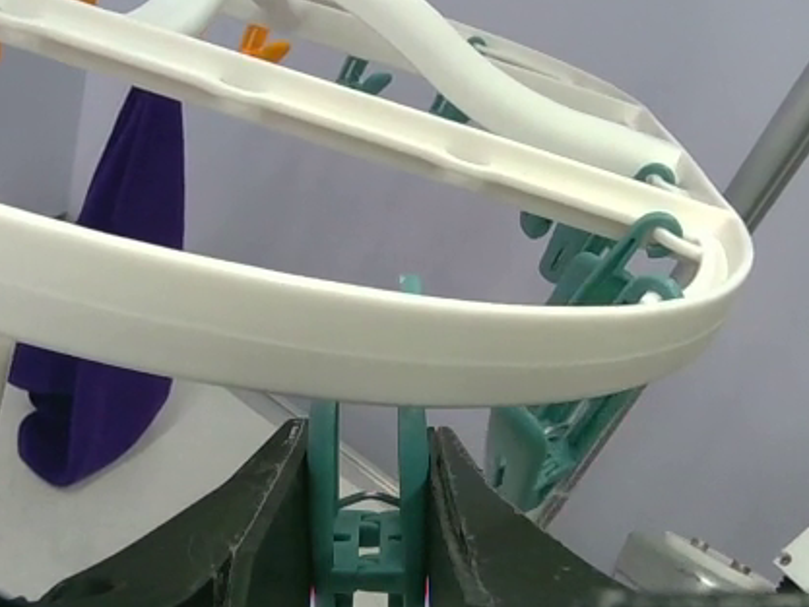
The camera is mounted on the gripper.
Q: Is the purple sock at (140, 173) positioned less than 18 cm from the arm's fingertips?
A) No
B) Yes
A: A
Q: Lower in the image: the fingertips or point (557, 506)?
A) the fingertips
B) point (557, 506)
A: B
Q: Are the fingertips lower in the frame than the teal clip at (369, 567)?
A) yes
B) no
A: B
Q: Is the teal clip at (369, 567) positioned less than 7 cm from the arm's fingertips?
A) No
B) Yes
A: B
